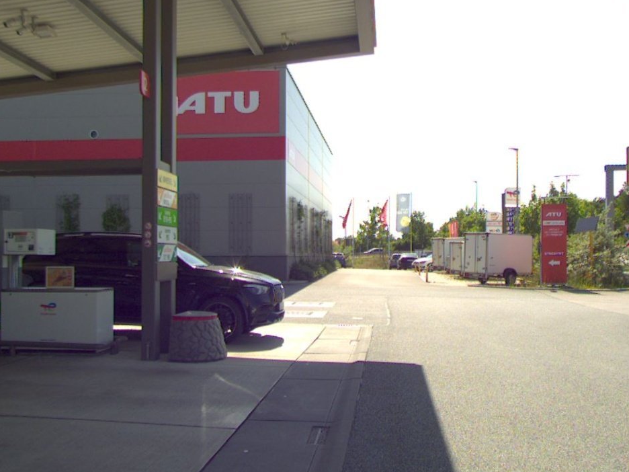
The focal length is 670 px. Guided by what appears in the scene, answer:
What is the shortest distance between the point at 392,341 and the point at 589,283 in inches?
805

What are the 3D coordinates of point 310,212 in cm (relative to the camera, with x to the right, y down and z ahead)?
(-23, -124, 3791)

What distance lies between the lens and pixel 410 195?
71246 millimetres

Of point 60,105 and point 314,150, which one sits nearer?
point 60,105

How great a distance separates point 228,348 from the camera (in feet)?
34.3

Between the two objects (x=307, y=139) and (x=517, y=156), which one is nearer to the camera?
(x=307, y=139)

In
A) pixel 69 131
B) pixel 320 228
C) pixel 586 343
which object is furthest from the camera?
pixel 320 228

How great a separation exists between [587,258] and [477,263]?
4957mm

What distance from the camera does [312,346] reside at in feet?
36.0

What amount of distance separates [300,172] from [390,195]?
42.0 m

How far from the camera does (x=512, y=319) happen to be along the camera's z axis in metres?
15.5

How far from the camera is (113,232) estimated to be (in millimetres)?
12093

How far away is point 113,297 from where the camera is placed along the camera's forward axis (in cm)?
1132

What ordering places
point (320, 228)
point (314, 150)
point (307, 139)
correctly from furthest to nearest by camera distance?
1. point (320, 228)
2. point (314, 150)
3. point (307, 139)

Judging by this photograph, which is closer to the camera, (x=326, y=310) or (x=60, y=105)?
(x=326, y=310)

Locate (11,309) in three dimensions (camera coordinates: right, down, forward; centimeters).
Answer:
(-434, 101, 960)

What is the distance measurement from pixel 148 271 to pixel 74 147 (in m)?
23.2

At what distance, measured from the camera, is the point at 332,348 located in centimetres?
1081

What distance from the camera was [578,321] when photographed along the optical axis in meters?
14.9

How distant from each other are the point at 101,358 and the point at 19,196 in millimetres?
23963

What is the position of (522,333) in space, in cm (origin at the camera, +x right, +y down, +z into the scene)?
(403, 181, 1283)

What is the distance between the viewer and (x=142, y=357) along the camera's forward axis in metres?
9.17

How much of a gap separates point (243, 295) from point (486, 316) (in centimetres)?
735
